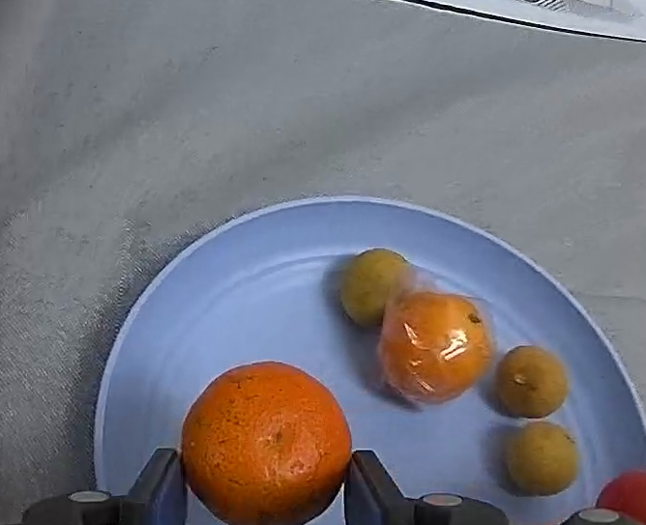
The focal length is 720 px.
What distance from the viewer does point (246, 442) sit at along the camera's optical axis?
13.3 cm

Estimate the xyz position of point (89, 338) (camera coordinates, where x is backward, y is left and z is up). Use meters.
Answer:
(-0.235, 0.079, -0.026)

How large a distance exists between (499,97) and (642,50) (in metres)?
0.147

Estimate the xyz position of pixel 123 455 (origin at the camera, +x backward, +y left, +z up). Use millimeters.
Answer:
(-201, 58, -57)

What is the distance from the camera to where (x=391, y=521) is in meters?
0.105

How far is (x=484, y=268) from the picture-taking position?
274mm

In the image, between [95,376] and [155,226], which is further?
[155,226]

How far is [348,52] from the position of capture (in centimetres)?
36.0

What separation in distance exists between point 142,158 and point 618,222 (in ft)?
0.752

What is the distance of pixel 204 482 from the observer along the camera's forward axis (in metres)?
0.134

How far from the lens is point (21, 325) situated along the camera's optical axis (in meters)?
0.232

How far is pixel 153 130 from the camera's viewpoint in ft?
0.979

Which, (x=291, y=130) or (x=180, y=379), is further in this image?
(x=291, y=130)

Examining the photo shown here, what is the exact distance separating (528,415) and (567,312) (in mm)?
45

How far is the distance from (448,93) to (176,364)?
0.683 feet

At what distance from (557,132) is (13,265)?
273 millimetres

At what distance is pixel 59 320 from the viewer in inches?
9.30

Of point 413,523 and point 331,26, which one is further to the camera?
point 331,26

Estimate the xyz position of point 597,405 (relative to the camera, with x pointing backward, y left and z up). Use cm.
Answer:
(-25.5, -10.4, -5.3)

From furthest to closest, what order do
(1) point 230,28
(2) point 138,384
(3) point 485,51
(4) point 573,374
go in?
(3) point 485,51
(1) point 230,28
(4) point 573,374
(2) point 138,384

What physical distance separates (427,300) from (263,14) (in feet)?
0.667

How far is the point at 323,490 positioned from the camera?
135mm

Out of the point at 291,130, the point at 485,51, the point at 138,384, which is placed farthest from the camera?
the point at 485,51
